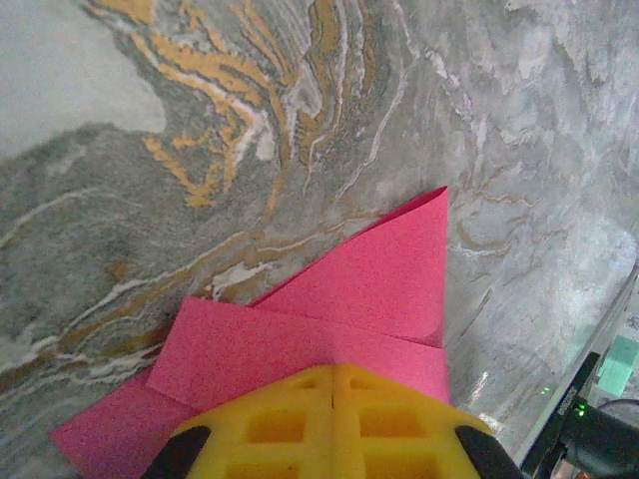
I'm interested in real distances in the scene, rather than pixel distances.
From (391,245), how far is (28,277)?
0.072 metres

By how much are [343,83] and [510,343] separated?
0.179 m

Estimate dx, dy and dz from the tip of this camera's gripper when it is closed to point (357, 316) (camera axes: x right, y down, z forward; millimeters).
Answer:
(7, -16, 2)

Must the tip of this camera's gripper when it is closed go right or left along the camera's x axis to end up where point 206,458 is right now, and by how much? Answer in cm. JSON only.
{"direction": "left", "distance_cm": 1.8}

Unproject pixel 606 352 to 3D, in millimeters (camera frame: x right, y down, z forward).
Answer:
(379, 152, 521)

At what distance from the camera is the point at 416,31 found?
0.081 m

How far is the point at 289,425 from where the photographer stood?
0.071 m

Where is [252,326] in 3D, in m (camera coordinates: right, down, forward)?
(-0.014, 0.016, 0.073)

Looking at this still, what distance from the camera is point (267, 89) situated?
60 mm

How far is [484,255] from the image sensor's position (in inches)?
5.57

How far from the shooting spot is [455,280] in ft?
0.426

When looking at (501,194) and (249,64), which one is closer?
(249,64)

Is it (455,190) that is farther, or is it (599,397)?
(599,397)

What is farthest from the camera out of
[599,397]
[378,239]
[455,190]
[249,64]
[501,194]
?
[599,397]

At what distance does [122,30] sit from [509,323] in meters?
0.194

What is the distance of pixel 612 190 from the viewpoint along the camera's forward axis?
27.2 cm

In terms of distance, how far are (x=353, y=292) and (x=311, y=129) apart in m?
0.040

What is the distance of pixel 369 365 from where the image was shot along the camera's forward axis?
0.103 meters

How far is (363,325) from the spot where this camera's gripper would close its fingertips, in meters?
0.017

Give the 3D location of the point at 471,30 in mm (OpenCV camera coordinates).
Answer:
(36, -52, 95)

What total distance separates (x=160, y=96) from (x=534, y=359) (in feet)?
0.898

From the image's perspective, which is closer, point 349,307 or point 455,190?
point 349,307

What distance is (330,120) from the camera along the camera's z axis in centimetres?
7.1

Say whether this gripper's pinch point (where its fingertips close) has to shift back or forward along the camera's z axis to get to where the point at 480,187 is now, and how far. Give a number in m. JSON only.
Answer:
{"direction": "forward", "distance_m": 0.030}

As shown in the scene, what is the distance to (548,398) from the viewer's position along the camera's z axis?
1.107 ft

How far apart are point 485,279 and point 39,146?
0.144 m

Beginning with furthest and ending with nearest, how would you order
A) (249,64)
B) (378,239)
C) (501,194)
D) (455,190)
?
(501,194), (455,190), (378,239), (249,64)
